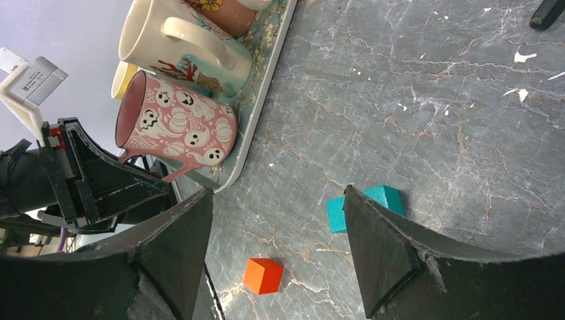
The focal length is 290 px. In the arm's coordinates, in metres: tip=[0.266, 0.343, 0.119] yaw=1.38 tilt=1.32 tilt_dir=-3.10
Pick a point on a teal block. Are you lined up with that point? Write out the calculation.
Teal block: at (385, 195)
Going straight down, the gripper lands at: (373, 217)
Offset right in the image ≈ 0.022 m
Offset up in the image ≈ 0.009 m
Image right, in the arm's axes = (cos(yaw), sin(yaw)) = (cos(1.38), sin(1.38)) = (0.190, 0.982)
Image up, in the arm's axes = (-sin(yaw), cos(yaw)) = (-0.982, 0.190)
Move = offset right × image right + offset up × image up = 0.022 × (0.190, 0.982) + 0.009 × (-0.982, 0.190) = (-0.005, 0.023) m
Goal = tip + move = (0.266, 0.343) + (-0.005, 0.023) = (0.261, 0.366) m
Distance to move = √((-0.005)² + 0.023²) = 0.024 m
Lined up (within 0.02 m)? 0.024 ≥ 0.02, so no
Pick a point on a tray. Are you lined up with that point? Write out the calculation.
Tray: at (262, 39)
Going straight down, the gripper lands at: (373, 217)
Offset right in the image ≈ -0.124 m
Offset up in the image ≈ 0.244 m
Image right, in the arm's axes = (cos(yaw), sin(yaw)) = (cos(1.38), sin(1.38)) = (0.190, 0.982)
Image up, in the arm's axes = (-sin(yaw), cos(yaw)) = (-0.982, 0.190)
Move = offset right × image right + offset up × image up = -0.124 × (0.190, 0.982) + 0.244 × (-0.982, 0.190) = (-0.263, -0.075) m
Goal = tip + move = (0.266, 0.343) + (-0.263, -0.075) = (0.003, 0.268) m
Distance to move = √((-0.263)² + (-0.075)²) = 0.273 m
Lined up (within 0.02 m)? 0.273 ≥ 0.02, so no
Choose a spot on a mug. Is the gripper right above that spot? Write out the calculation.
Mug: at (175, 125)
Going straight down, the gripper lands at: (373, 217)
Offset right in the image ≈ -0.163 m
Offset up in the image ≈ 0.101 m
Image right, in the arm's axes = (cos(yaw), sin(yaw)) = (cos(1.38), sin(1.38)) = (0.190, 0.982)
Image up, in the arm's axes = (-sin(yaw), cos(yaw)) = (-0.982, 0.190)
Move = offset right × image right + offset up × image up = -0.163 × (0.190, 0.982) + 0.101 × (-0.982, 0.190) = (-0.130, -0.141) m
Goal = tip + move = (0.266, 0.343) + (-0.130, -0.141) = (0.136, 0.202) m
Distance to move = √((-0.130)² + (-0.141)²) = 0.192 m
Lined up (within 0.02 m)? 0.192 ≥ 0.02, so no
